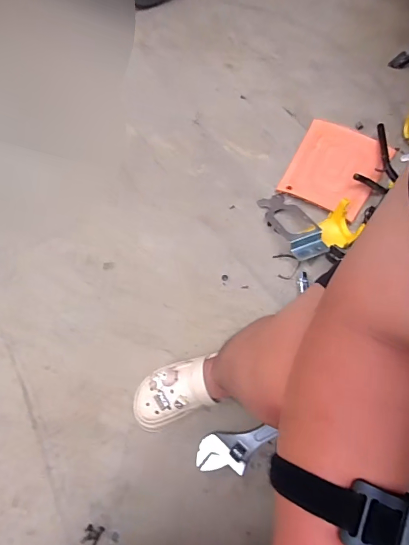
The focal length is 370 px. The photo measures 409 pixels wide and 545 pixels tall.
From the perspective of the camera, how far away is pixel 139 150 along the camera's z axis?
1146 millimetres

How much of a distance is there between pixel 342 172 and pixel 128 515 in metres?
1.00

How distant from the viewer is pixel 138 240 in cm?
101.4

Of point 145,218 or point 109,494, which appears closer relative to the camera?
point 109,494

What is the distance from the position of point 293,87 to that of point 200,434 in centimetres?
116.0

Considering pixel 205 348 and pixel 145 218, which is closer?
pixel 205 348

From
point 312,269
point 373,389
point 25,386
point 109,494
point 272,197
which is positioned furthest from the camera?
point 272,197

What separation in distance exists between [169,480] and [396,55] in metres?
1.59

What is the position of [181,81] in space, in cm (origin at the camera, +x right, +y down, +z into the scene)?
(-8.2, -67.1, 130.8)

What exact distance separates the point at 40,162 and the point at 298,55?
3.256 feet

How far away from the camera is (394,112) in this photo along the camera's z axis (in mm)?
1253

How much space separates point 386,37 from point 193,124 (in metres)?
0.87

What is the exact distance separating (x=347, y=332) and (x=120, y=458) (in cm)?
67.2

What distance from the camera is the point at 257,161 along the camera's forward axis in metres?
1.16

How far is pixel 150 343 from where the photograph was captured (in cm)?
87.0

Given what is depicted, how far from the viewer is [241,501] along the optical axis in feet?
2.36

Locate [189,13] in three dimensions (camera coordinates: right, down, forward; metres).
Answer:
(-0.064, -1.073, 1.542)

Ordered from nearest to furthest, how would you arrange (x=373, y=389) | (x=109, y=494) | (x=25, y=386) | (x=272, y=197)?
(x=373, y=389), (x=109, y=494), (x=25, y=386), (x=272, y=197)

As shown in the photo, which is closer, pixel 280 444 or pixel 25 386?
pixel 280 444

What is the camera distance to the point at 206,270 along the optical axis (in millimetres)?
970

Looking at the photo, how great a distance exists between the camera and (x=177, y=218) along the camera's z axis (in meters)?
1.05

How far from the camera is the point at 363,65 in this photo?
1.37 m

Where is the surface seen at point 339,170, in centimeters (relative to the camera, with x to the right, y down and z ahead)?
(39.4, -29.9, 109.0)
